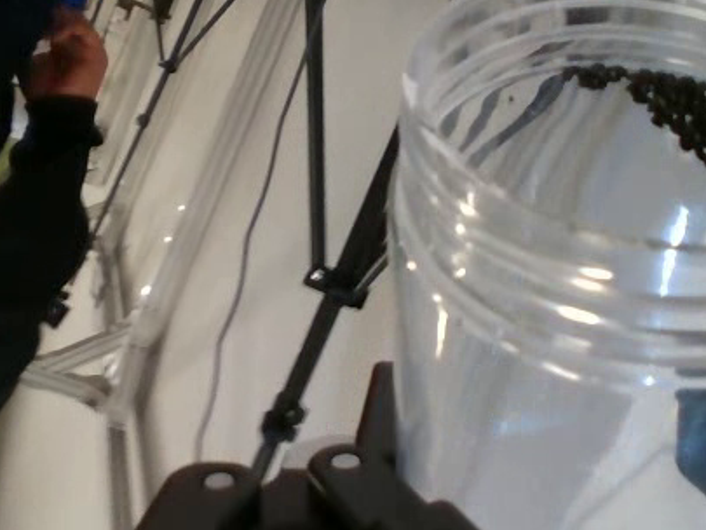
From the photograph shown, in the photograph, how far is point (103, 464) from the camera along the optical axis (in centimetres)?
355.2

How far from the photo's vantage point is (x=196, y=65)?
12.659ft

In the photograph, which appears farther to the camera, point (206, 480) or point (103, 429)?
point (103, 429)

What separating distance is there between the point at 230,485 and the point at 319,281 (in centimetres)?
84.9

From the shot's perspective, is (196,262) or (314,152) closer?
(314,152)

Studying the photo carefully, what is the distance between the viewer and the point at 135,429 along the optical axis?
11.469 ft

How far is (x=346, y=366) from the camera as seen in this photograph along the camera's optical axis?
149.2 centimetres

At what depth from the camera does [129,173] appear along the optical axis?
437.7 centimetres

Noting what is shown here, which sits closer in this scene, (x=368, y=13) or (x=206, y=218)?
(x=368, y=13)

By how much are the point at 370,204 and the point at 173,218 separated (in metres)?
2.672

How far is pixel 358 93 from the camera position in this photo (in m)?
1.960

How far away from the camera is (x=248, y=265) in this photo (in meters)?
2.709

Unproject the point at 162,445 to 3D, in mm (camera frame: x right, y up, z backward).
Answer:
(-556, -529, -3116)

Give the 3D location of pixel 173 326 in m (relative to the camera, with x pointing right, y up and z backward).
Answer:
(-0.568, -0.196, -3.345)

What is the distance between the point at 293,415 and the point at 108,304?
3344 mm

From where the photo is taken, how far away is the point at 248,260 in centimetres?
272.2

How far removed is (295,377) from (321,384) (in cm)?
52.7

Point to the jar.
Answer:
(631,330)
